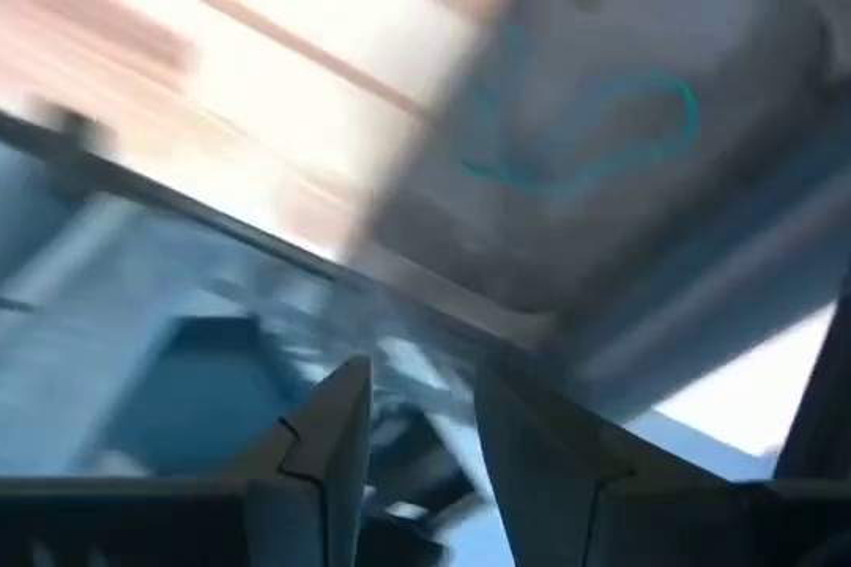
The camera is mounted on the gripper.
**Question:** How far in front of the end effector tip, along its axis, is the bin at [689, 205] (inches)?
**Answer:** 5.3 inches

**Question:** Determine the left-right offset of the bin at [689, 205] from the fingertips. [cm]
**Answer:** 13.3 centimeters right

